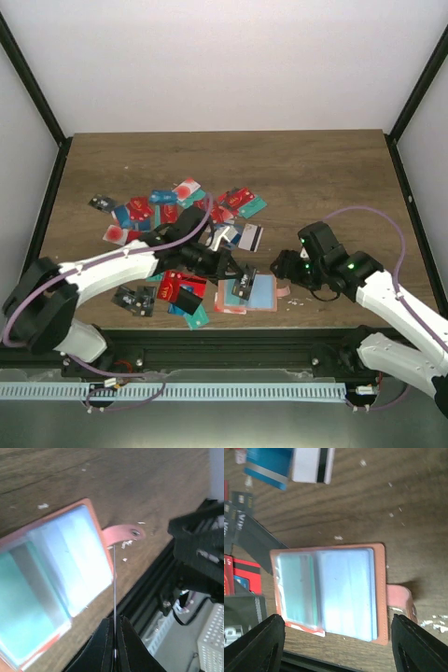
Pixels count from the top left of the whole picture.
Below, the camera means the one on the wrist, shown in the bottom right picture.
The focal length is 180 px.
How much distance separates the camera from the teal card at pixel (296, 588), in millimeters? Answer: 229
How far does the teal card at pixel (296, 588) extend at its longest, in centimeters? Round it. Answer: 9
